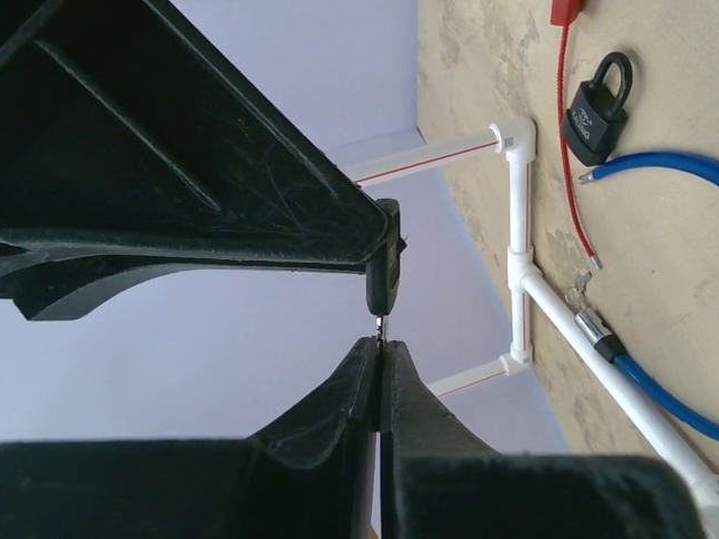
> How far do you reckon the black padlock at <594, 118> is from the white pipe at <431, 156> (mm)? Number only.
180
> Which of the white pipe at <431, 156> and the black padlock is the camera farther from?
white pipe
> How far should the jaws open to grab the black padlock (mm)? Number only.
46
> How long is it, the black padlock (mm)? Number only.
87
